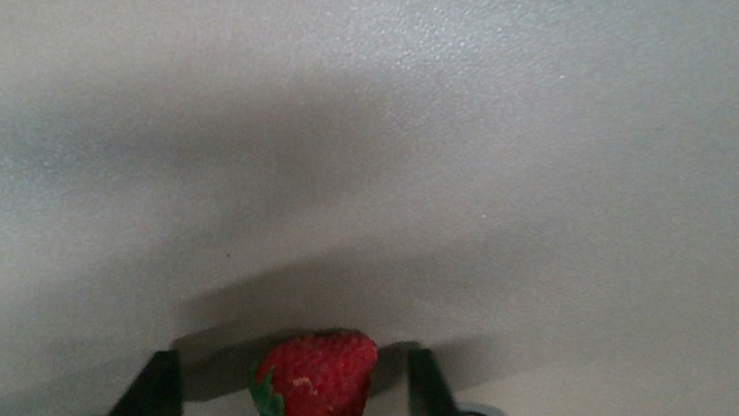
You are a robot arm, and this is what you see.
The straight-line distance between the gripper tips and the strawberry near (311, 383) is 1.4 in.
